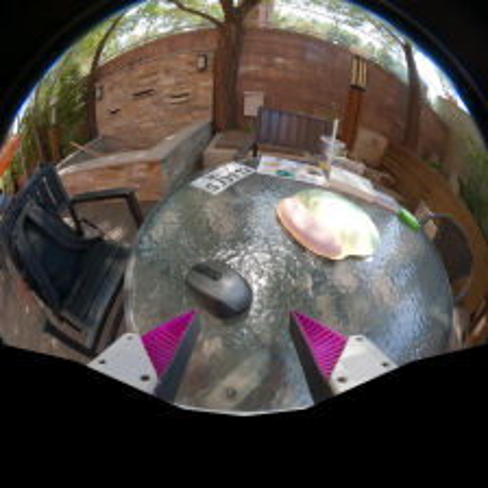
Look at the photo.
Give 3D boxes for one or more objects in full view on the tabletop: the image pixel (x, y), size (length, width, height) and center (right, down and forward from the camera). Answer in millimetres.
1. black computer mouse: [227, 295]; [87, 56, 31]; [-33, 58, 235] mm

